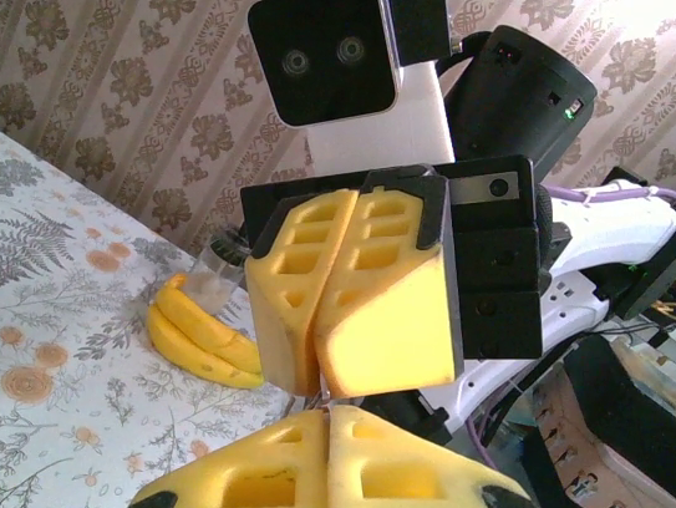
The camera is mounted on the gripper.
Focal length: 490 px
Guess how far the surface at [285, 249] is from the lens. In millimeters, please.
127 millimeters
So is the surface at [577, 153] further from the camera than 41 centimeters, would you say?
yes
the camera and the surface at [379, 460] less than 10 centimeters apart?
yes
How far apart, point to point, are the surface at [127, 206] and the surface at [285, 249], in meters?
0.723 meters
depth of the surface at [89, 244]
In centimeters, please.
59.7 centimeters
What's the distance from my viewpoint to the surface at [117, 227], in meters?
0.667 meters
